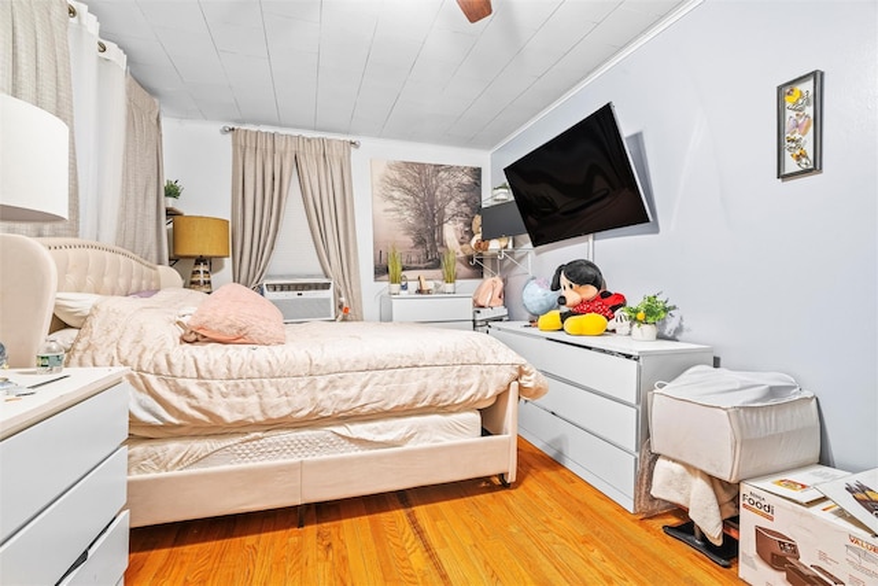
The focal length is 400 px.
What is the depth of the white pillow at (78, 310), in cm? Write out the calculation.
Endpoints: (55, 296), (103, 296)
Actual span ≈ 17.6 cm
Span in the image = 103 - 55 = 48 px
Distance from the camera = focal length · actual span / span in the image = 400 · 17.6 / 48 = 146.7 cm
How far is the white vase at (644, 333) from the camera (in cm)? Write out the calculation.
Endpoints: (631, 332), (657, 332)
Actual span ≈ 13.8 cm
Span in the image = 657 - 631 = 26 px
Distance from the camera = focal length · actual span / span in the image = 400 · 13.8 / 26 = 212.3 cm
